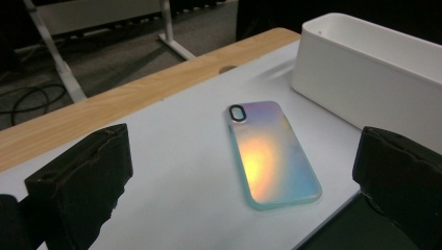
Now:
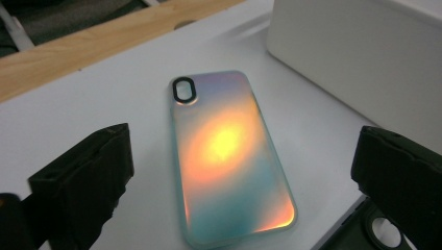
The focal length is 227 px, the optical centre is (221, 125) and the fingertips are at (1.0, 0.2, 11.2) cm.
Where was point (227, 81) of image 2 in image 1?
[266, 108]
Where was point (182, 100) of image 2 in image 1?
[237, 119]
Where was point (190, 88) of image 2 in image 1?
[241, 111]
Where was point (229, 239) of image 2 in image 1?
[279, 203]
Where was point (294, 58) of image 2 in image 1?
[312, 92]
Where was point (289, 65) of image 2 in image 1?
[308, 97]
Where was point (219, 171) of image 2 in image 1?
[268, 164]
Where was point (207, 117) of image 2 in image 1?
[255, 130]
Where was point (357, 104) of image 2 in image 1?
[359, 124]
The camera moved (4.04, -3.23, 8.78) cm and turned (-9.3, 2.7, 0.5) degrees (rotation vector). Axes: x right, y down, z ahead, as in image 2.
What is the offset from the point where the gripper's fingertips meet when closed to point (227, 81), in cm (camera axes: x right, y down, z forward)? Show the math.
Match in image 1: (266, 108)
Lens distortion: small
Corrected for the turn = (266, 108) rotated by (9.3, -2.7, -0.5) degrees = (256, 70)
Parallax in x = 256 - 227 = 29 px
Pixels from centre = 256 - 221 = 35 px
Depth = (focal length * move right - pixels from centre * move ahead) / parallax = (227 * 4.04 - 35 * 8.78) / 29 = (917.08 - 307.3) / 29 = 609.78 / 29 = 21.0 cm
Right of the camera = (x - centre x) * depth / focal length = (227 - 221) * 21.0 / 227 = 0.6 cm
Down from the camera = (y - centre y) * depth / focal length = (81 - 125) * 21.0 / 227 = -4.1 cm
From the fingertips = (right, down, depth) - fingertips = (0.6, -4.1, 21.0) - (1.0, 0.2, 11.2) = (-0.4, -4.3, 9.8) cm
Between the fingers? no
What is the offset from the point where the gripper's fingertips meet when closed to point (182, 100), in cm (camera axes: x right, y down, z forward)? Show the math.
Match in image 1: (237, 119)
Lens distortion: small
Corrected for the turn = (237, 119) rotated by (9.3, -2.7, -0.5) degrees = (226, 82)
Parallax in x = 226 - 182 = 44 px
Pixels from centre = 226 - 221 = 5 px
Depth = (focal length * move right - pixels from centre * move ahead) / parallax = (227 * 4.04 - 5 * 8.78) / 44 = (917.08 - 43.9) / 44 = 873.18 / 44 = 19.8 cm
Right of the camera = (x - centre x) * depth / focal length = (182 - 221) * 19.8 / 227 = -3.4 cm
Down from the camera = (y - centre y) * depth / focal length = (100 - 125) * 19.8 / 227 = -2.2 cm
From the fingertips = (right, down, depth) - fingertips = (-3.4, -2.2, 19.8) - (1.0, 0.2, 11.2) = (-4.4, -2.4, 8.6) cm
Between the fingers? no
